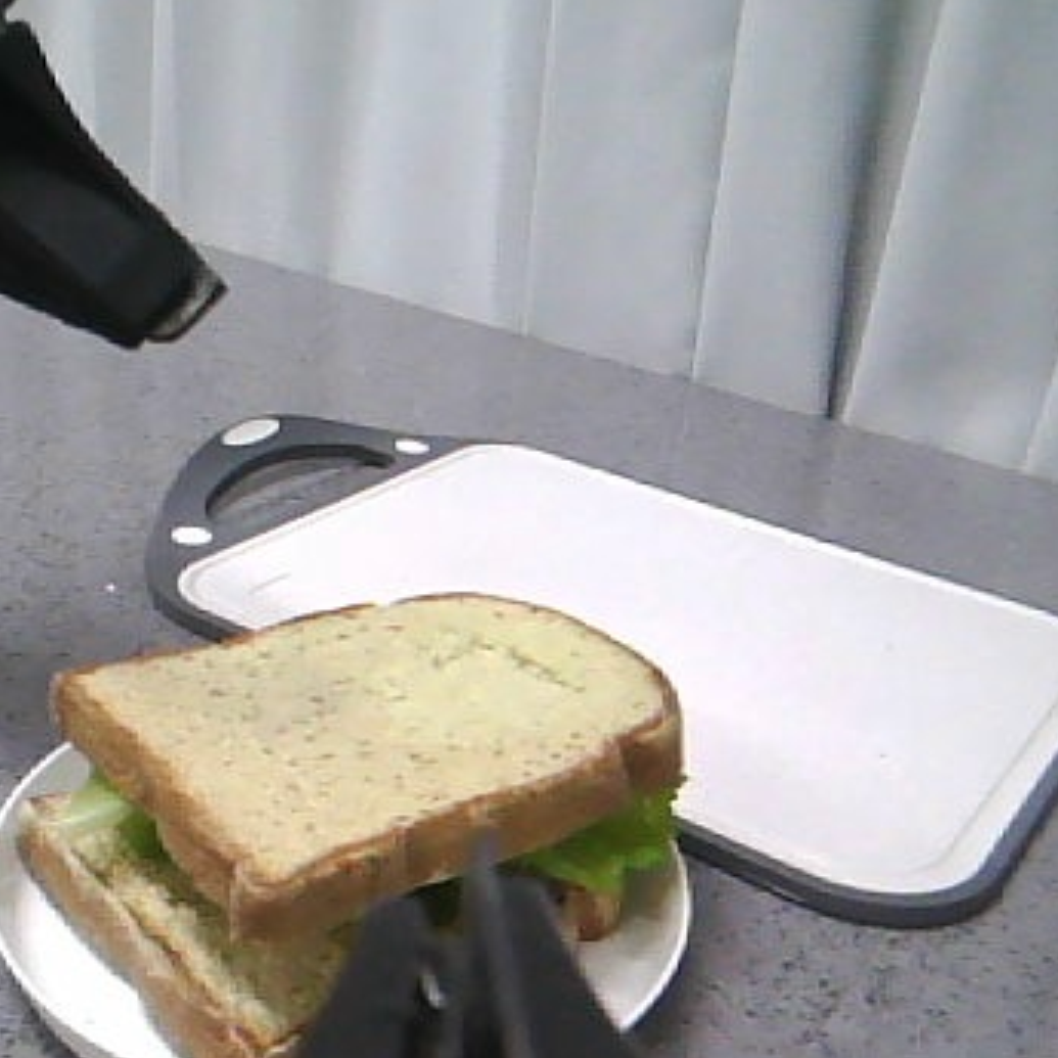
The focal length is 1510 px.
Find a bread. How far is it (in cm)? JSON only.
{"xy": [326, 762], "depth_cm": 35.5}
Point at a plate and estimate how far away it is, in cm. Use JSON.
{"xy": [81, 998], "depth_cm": 36.3}
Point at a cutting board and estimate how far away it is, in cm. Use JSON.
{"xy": [890, 722], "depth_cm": 51.8}
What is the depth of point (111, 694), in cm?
38.2
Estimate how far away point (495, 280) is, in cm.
92.7
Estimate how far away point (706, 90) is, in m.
0.81
